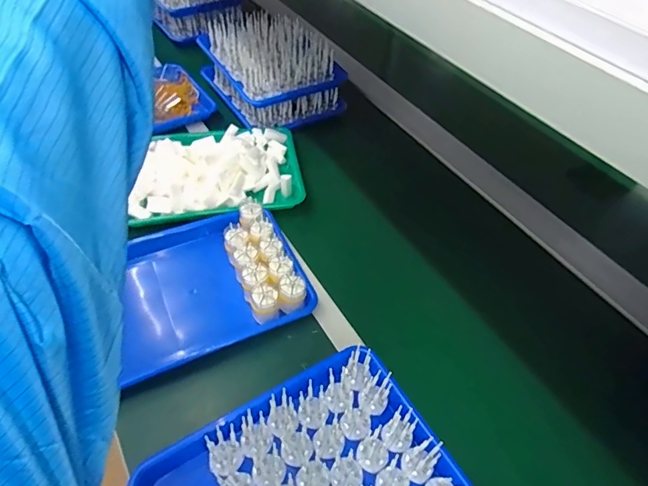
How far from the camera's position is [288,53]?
95.6 cm

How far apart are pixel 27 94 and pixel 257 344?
18.55 inches

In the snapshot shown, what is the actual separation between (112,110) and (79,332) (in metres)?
0.129

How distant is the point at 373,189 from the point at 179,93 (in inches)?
21.21

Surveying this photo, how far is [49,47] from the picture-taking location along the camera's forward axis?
8.98 inches

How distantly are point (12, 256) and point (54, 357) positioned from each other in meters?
0.052

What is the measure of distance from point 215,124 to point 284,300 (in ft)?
1.736

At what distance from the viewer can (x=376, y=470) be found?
0.499 meters

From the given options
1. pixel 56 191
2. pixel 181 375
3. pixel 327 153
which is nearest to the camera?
pixel 56 191

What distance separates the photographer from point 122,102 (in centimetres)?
27.2

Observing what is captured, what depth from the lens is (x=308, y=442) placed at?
0.513 m

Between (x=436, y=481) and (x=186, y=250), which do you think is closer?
(x=436, y=481)

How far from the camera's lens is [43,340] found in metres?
0.210

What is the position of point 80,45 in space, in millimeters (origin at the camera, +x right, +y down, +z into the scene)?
(-132, -108, 246)

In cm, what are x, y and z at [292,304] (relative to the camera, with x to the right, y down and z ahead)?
(-4.5, 9.0, 63.4)

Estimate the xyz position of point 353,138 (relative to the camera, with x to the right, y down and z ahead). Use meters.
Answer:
(0.082, -0.276, 1.140)

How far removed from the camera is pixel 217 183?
0.785m

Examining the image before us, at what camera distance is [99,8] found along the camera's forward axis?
252mm

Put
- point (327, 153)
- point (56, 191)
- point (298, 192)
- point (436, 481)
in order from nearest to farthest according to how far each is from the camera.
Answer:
point (56, 191)
point (436, 481)
point (298, 192)
point (327, 153)

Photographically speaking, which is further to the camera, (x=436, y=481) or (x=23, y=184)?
(x=436, y=481)

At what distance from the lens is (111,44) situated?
26.2 cm

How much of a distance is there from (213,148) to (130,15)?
599 millimetres

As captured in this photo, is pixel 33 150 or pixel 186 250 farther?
pixel 186 250
